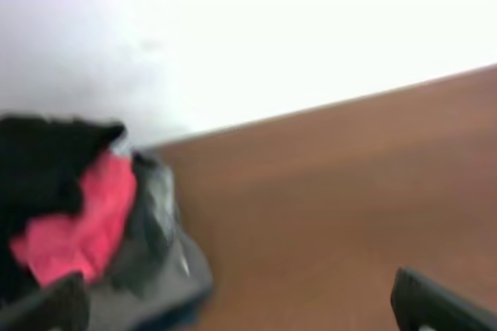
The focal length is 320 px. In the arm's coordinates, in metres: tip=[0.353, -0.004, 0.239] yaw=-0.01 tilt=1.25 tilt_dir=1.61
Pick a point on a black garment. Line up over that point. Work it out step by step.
Black garment: at (8, 168)
Where the gripper would land: below the picture
Offset right in the picture ≈ -0.237 m
Offset up in the picture ≈ 0.168 m
Picture right, in the arm's axes = (cos(yaw), sin(yaw)) = (cos(-0.01), sin(-0.01)) = (1.000, -0.010)
Picture up, in the arm's axes = (-sin(yaw), cos(yaw)) = (0.010, 1.000)
Move = offset right × picture right + offset up × picture up = -0.237 × (1.000, -0.010) + 0.168 × (0.010, 1.000) = (-0.235, 0.170) m
New position = tip + move = (0.353, -0.004) + (-0.235, 0.170) = (0.118, 0.166) m
Distance to move = √((-0.235)² + 0.170²) = 0.290 m
Lined up already (within 0.02 m)? 0.290 ≥ 0.02, so no
